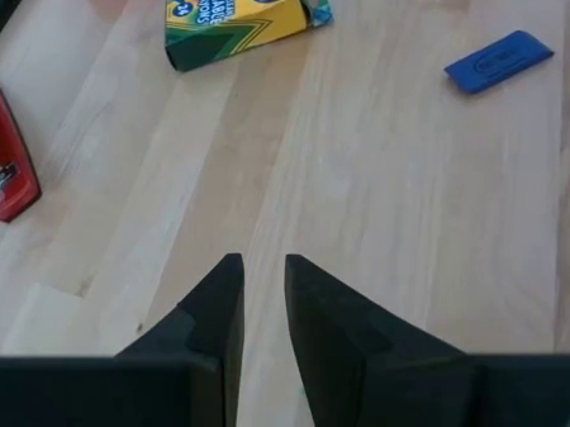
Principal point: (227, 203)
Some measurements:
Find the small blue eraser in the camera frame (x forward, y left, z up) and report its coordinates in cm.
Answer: (21.7, -14.5, 7.5)
